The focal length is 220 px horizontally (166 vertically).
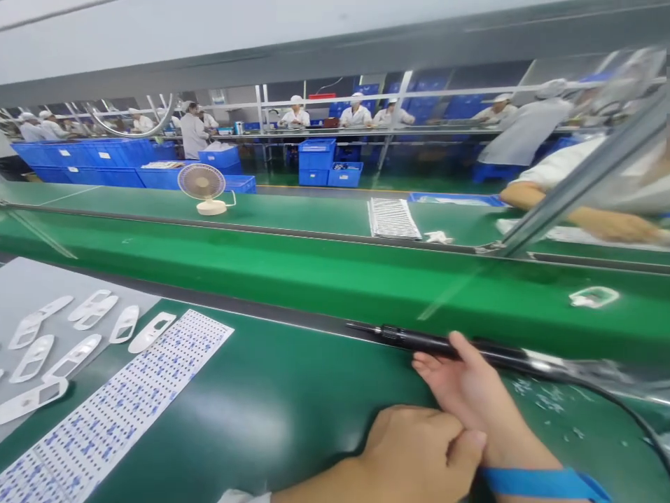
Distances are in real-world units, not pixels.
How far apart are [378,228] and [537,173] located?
0.607m

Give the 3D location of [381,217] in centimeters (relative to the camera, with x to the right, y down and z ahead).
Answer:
(13.8, -14.8, 76.9)

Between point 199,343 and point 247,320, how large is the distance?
96mm

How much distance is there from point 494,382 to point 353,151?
4857 millimetres

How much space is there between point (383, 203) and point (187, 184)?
70.7 centimetres

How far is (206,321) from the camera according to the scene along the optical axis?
367 mm

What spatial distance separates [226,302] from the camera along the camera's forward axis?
417mm

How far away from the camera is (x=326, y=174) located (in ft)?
9.912

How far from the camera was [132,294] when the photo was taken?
15.26 inches

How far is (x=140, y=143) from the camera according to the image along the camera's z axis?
6.038 feet

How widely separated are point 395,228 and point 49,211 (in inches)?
53.60

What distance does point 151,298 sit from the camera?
0.387 m

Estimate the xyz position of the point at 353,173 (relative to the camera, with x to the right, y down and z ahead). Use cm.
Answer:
(22.9, -150.6, 332.5)

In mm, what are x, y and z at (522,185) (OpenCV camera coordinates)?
(604, -298, 917)

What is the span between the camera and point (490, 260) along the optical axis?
690mm

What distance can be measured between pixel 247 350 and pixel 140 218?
27.57 inches

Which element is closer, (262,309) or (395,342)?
(395,342)

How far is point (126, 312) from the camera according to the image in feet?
1.148

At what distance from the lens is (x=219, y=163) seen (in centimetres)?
294.6
